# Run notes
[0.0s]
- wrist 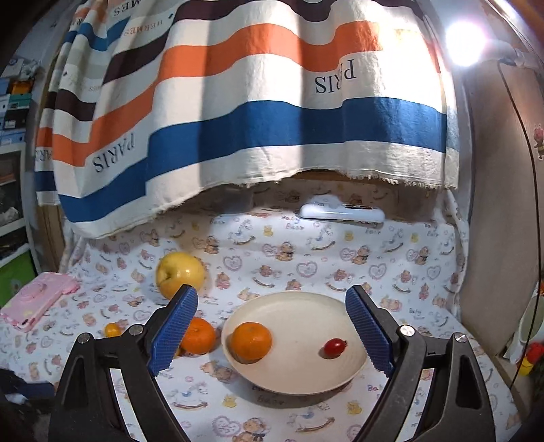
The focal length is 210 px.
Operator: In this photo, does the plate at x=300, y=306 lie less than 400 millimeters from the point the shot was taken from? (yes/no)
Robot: Yes
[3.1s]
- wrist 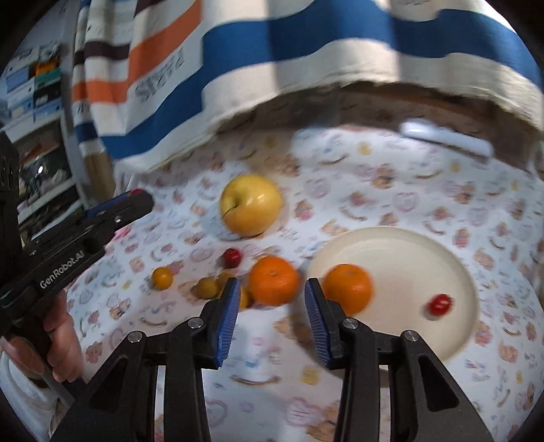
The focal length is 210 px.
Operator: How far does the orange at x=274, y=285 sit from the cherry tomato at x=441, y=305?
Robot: Around 169 millimeters
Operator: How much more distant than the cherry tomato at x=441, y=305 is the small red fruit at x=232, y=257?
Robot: Around 112 millimeters
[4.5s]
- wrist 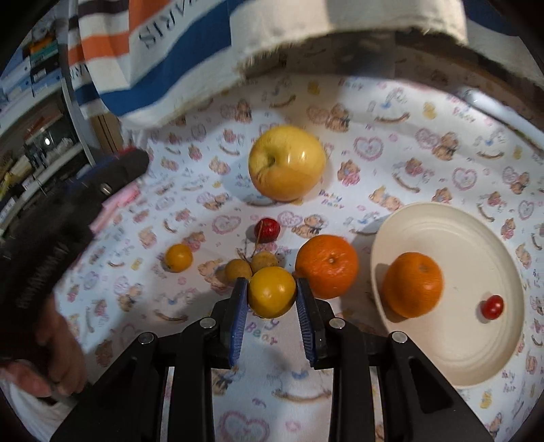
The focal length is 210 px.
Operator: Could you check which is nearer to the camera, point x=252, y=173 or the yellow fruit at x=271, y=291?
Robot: The yellow fruit at x=271, y=291
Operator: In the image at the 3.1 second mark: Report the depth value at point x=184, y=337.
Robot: Around 67 millimeters
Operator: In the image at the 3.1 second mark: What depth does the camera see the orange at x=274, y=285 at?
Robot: Around 188 millimeters
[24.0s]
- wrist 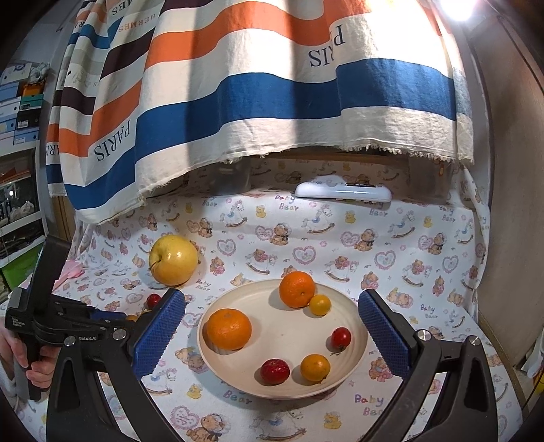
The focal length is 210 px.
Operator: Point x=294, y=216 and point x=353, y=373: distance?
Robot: Around 223 millimeters
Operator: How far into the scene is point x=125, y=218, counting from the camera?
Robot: Around 391 millimeters
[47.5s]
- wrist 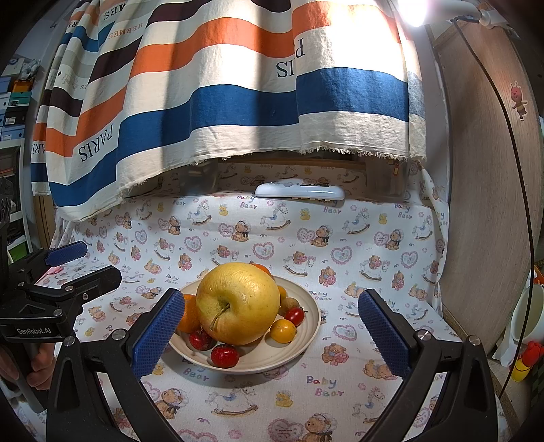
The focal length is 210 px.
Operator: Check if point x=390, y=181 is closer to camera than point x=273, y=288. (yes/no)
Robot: No
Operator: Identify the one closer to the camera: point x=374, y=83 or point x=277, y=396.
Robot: Point x=277, y=396
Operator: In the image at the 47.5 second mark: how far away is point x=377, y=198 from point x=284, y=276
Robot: Around 209 millimeters
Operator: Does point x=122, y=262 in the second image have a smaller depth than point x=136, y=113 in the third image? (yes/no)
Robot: No
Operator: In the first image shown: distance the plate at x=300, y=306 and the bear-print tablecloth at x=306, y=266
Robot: Around 72 millimeters
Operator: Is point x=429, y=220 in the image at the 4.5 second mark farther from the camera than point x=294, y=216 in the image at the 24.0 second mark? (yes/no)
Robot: No
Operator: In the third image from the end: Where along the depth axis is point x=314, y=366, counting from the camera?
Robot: Around 68 millimeters
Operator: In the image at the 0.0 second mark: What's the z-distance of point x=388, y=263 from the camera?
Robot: Around 335 millimeters
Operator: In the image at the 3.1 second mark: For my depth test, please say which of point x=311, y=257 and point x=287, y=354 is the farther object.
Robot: Point x=311, y=257
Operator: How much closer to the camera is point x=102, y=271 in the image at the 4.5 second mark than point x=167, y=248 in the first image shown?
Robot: 169 millimeters
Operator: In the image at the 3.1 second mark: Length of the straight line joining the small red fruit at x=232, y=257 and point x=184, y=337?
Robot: Around 188 millimeters
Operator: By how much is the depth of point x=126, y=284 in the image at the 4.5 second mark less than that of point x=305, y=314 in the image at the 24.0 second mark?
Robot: 66 millimeters
